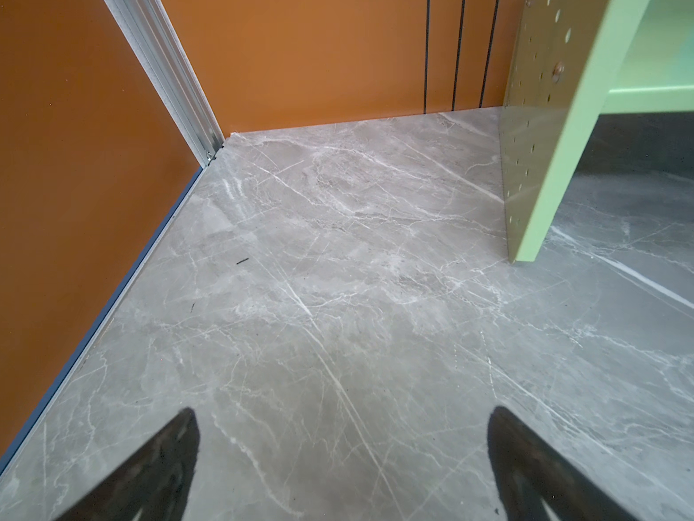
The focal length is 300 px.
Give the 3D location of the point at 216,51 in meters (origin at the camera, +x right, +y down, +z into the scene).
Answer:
(-0.176, -0.265, 0.396)

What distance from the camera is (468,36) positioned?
0.349 m

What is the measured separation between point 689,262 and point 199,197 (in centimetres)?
45.5

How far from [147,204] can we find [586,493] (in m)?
0.466

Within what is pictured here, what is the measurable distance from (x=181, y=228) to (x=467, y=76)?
1.288 feet

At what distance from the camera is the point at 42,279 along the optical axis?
0.278m

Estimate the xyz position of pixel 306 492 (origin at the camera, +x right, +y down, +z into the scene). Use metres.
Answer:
(-0.023, 0.122, 0.169)

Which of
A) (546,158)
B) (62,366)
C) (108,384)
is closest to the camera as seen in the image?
(546,158)

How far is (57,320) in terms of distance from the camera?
11.44 inches

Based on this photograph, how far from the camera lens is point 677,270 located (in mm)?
209

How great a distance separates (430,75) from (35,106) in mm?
424

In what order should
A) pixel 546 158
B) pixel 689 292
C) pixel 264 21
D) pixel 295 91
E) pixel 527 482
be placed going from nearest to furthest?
pixel 527 482
pixel 546 158
pixel 689 292
pixel 264 21
pixel 295 91

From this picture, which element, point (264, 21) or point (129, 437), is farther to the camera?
point (264, 21)

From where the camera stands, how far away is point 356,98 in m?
0.417

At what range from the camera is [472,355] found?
19.8cm

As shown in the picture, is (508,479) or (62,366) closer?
(508,479)

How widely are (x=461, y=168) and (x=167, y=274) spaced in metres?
0.317

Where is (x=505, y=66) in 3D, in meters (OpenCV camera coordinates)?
(0.196, -0.224, 0.365)

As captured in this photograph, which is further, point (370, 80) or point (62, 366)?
point (370, 80)

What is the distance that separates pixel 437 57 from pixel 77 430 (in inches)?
19.33

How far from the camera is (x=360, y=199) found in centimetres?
31.2

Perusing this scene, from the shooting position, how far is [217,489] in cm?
17.7

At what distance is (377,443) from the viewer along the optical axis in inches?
7.00
